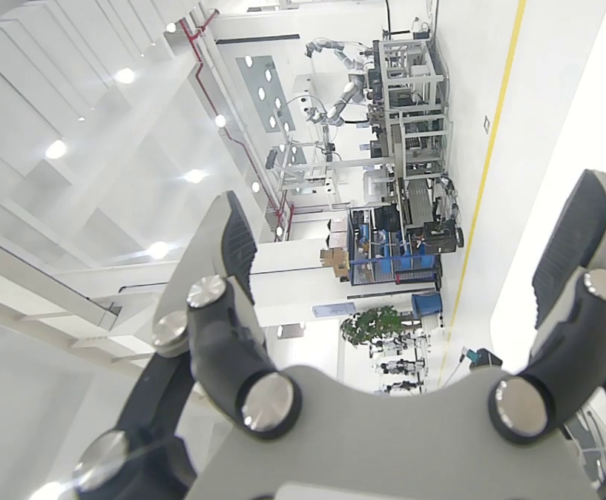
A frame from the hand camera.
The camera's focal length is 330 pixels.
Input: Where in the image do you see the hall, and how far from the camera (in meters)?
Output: (377, 100), 3.84 m
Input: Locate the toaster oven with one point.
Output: I don't see the toaster oven anywhere in the frame.
